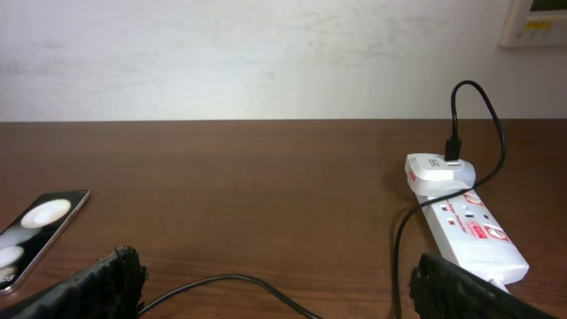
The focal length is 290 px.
From the tips of the fingers, how far forward along the approach axis is the phone at 28,236?
A. 0.10 m B. 0.04 m C. 0.20 m
C.
Tell me which way, left or right, the TCP should go for the phone at 28,236.
A. right B. left
B.
